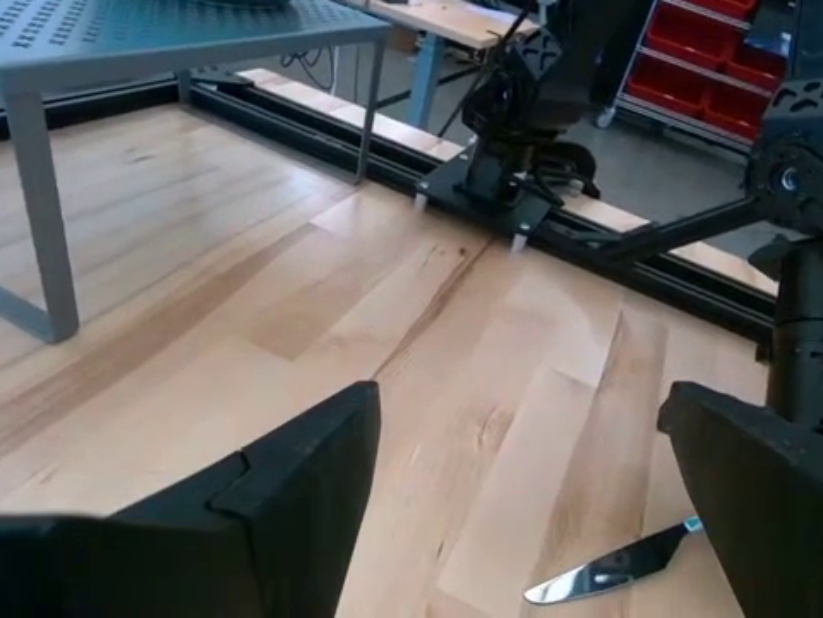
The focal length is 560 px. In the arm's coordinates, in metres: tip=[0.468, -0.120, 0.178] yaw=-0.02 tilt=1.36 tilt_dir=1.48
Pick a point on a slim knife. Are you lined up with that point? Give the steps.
Slim knife: at (611, 567)
Where the gripper would land if it went straight down: below the picture
Error right in the picture: about 0.116 m
Error up in the picture: about 0.090 m
Picture right, in the arm's axes = (cos(yaw), sin(yaw)) = (cos(-0.02), sin(-0.02)) = (1.000, -0.020)
Picture up, in the arm's axes = (-sin(yaw), cos(yaw)) = (0.020, 1.000)
Move = error right * picture right + error up * picture up = 0.116 * (1.000, -0.020) + 0.090 * (0.020, 1.000) = (0.118, 0.088) m
Target = tip + move = (0.468, -0.120) + (0.118, 0.088) = (0.586, -0.032) m
Length of the move = sqrt(0.118^2 + 0.088^2) = 0.147 m
Lined up (within 0.02 m)? 0.147 >= 0.02, so no
